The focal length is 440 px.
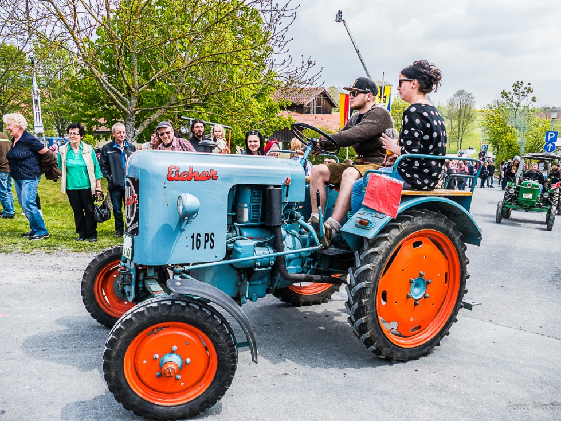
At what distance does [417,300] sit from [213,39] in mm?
6782

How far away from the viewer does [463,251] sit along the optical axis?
11.6 ft

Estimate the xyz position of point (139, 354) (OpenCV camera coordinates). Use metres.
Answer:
(-0.76, 0.78, 2.41)

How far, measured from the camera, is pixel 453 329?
3.92 meters

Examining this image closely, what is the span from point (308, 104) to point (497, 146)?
18.8 meters

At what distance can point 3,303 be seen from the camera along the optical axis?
4156 mm

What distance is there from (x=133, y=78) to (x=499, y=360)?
30.5ft

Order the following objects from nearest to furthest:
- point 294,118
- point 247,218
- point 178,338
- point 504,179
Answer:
point 178,338 → point 247,218 → point 504,179 → point 294,118

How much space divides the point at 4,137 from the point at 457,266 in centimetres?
883

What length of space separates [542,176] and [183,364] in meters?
12.5

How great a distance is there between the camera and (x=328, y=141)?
3.59m

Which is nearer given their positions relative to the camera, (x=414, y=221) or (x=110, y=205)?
(x=414, y=221)

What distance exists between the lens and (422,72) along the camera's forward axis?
11.3 ft

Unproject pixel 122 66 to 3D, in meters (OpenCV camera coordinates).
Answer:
(-3.64, -3.32, 10.35)

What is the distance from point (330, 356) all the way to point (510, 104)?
1639 inches

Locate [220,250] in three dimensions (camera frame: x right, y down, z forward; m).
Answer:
(-0.38, 0.26, 2.85)

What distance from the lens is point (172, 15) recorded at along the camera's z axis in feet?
29.8

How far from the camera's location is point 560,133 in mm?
61454

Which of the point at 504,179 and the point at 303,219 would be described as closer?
the point at 303,219

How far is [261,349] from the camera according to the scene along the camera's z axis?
11.2 feet

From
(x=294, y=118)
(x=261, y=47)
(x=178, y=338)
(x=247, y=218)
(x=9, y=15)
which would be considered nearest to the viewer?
(x=178, y=338)

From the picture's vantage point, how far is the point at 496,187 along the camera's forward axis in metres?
27.0

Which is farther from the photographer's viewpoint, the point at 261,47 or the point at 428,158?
the point at 261,47
